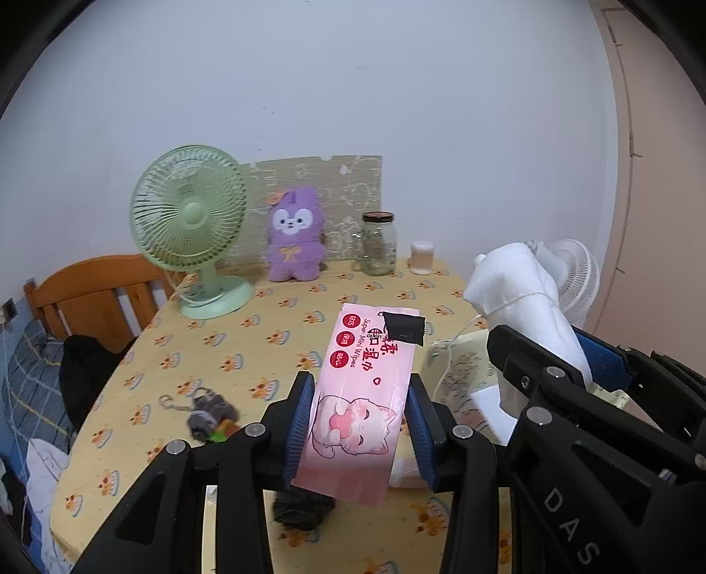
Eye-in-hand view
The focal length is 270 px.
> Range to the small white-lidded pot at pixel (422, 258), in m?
0.62m.
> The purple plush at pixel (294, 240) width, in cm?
12cm.
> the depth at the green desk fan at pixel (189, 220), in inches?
14in.
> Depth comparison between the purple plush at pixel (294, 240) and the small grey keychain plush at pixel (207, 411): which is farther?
The purple plush.
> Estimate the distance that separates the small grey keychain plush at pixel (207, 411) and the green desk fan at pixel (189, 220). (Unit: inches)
11in.
